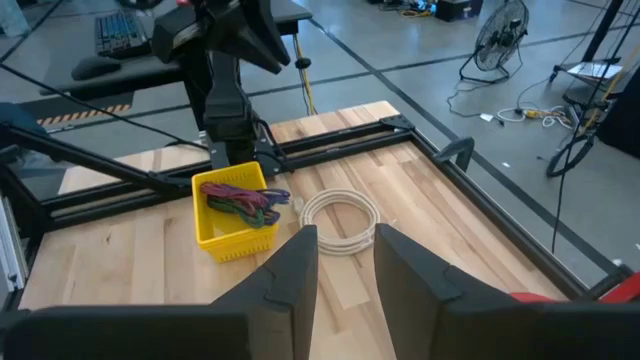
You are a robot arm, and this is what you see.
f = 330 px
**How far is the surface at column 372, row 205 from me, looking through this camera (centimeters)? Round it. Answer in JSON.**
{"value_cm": 56}

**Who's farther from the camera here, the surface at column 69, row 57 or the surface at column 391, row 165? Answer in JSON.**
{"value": "surface at column 69, row 57"}

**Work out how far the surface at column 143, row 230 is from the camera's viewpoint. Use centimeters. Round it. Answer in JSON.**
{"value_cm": 55}

